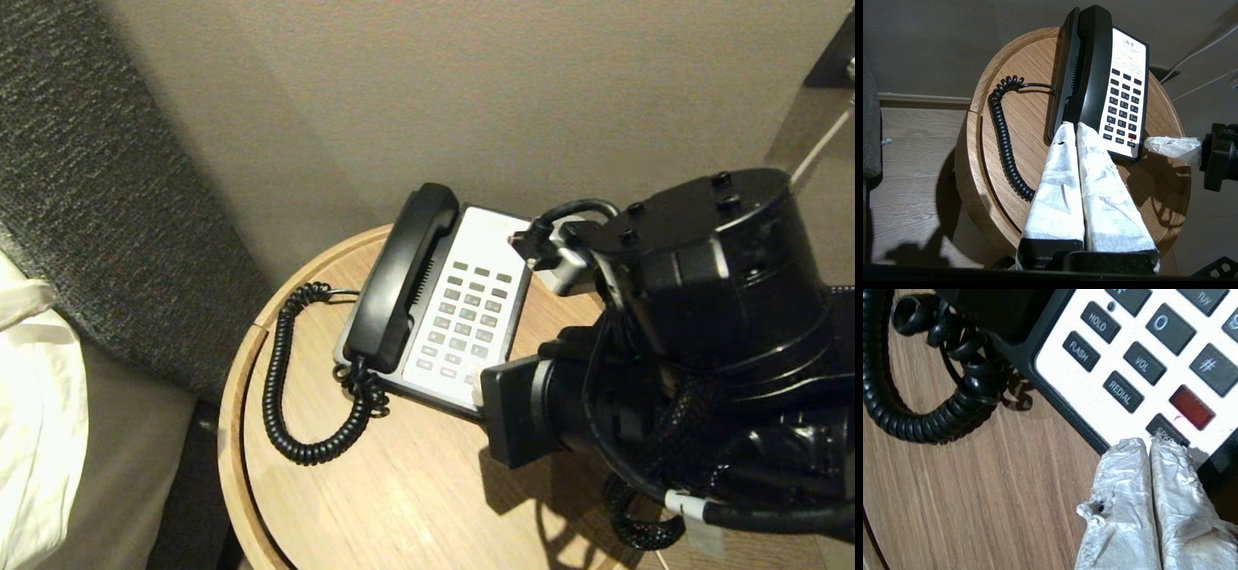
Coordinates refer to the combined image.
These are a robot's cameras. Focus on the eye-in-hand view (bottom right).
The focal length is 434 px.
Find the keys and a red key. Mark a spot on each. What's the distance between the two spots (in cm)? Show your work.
Keys: pixel (1178, 335), depth ≈ 13.8 cm
Red key: pixel (1193, 406), depth ≈ 14.2 cm
Offset across the image ≈ 2.3 cm
Depth offset = 14.2 − 13.8 = 0.4 cm
Straight-line distance = √(offset across the image² + depth offset²) = √(2.3² + 0.4²) = 2.3 cm
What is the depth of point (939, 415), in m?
0.208
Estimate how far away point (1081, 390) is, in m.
0.160
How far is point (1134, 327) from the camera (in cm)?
14.6
